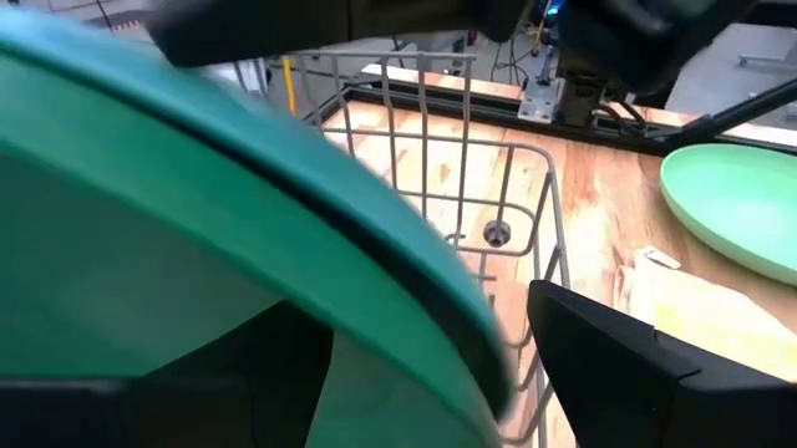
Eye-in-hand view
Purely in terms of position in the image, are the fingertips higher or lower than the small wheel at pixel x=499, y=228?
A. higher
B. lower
B.
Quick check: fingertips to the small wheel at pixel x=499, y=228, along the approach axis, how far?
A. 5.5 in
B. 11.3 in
B.
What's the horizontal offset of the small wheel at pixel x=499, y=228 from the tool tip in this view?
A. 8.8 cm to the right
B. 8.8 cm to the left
A.
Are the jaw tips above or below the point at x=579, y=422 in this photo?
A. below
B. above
B.
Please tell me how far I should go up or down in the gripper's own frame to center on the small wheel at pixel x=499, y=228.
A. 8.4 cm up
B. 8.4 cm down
B.
